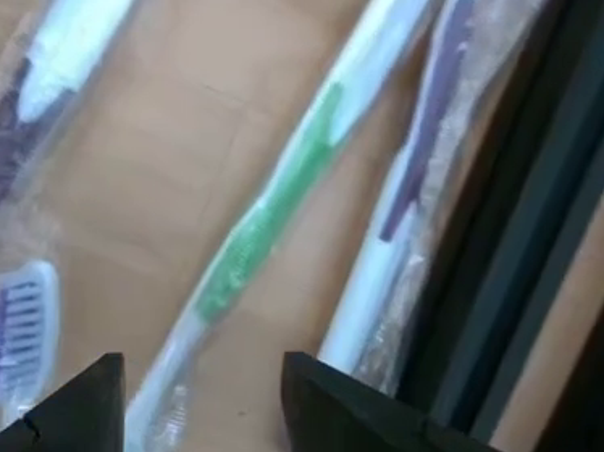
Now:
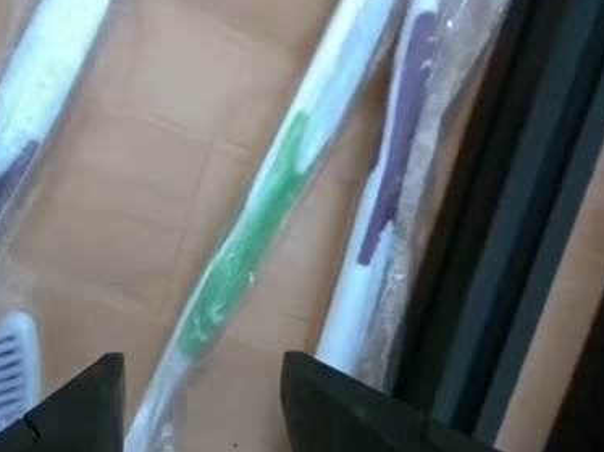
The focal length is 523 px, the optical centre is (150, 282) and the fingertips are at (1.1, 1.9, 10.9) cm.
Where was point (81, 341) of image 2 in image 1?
[100, 297]
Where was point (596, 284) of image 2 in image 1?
[602, 287]
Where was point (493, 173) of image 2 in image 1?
[517, 162]
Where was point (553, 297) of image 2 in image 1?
[562, 295]
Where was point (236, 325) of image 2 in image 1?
[252, 295]
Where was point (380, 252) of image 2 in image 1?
[401, 232]
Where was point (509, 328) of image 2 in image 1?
[516, 326]
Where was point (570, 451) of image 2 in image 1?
[565, 444]
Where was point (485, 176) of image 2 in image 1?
[509, 165]
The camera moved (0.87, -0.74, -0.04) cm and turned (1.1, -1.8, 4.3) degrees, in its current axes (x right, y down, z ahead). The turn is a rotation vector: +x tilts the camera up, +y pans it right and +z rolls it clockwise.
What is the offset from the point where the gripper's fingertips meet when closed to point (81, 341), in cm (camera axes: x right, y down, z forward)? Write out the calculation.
Same point in image 1: (100, 297)
Lens distortion: small
With the camera's turn undone = (100, 297) rotated by (-1.1, 1.8, -4.3) degrees = (118, 310)
Shift in x = 118 - 81 = 37 px
Pixels from centre = 118 - 150 = -32 px
Depth = (focal length · move right - pixels from centre · move ahead) / shift = (523 · 0.87 - (-32) · (-0.04)) / 37 = (455.01 - 1.28) / 37 = 453.73 / 37 = 12.3 cm
Right of the camera = (x - centre x) · depth / focal length = (81 - 150) · 12.3 / 523 = -1.6 cm
Down from the camera = (y - centre y) · depth / focal length = (341 - 282) · 12.3 / 523 = 1.4 cm
Offset = (right, down, depth) - fingertips = (-1.6, 1.4, 12.3) - (1.1, 1.9, 10.9) = (-2.7, -0.5, 1.4) cm
Is that point where the fingertips would close? maybe
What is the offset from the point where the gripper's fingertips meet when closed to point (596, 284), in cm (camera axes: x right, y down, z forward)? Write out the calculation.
Same point in image 1: (602, 287)
Lens distortion: small
With the camera's turn undone = (602, 287) rotated by (-1.1, 1.8, -4.3) degrees = (631, 262)
Shift in x = 631 - 596 = 35 px
Pixels from centre = 631 - 150 = 481 px
Depth = (focal length · move right - pixels from centre · move ahead) / shift = (523 · 0.87 - 481 · (-0.04)) / 35 = (455.01 - (-19.24)) / 35 = 474.25 / 35 = 13.6 cm
Right of the camera ≈ 11.8 cm
Down from the camera ≈ 0.1 cm
Offset = (right, down, depth) - fingertips = (11.8, 0.1, 13.6) - (1.1, 1.9, 10.9) = (10.7, -1.8, 2.7) cm
Is that point where the fingertips would close? no
